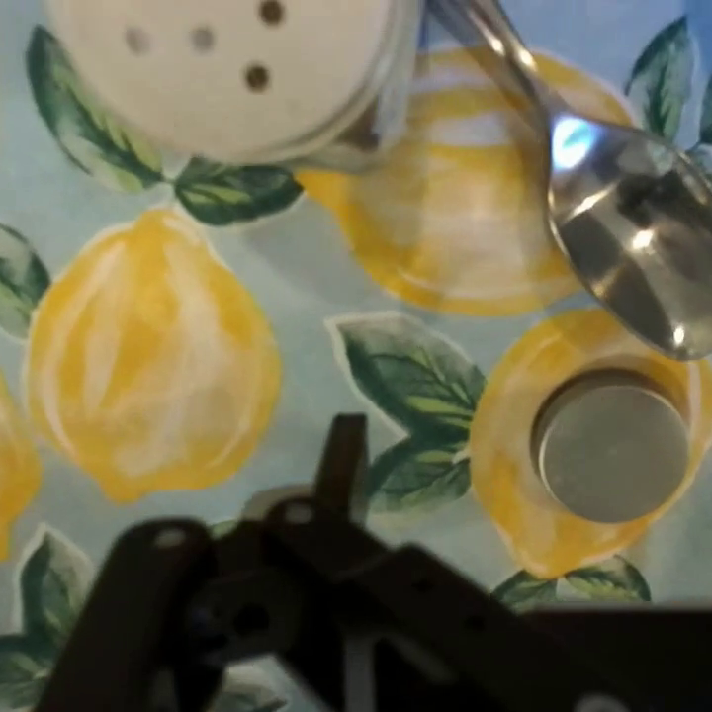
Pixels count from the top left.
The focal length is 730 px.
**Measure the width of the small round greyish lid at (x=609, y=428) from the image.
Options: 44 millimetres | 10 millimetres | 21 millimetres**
44 millimetres

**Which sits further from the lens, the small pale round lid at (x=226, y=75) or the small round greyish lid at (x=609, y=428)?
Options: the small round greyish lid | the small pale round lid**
the small round greyish lid

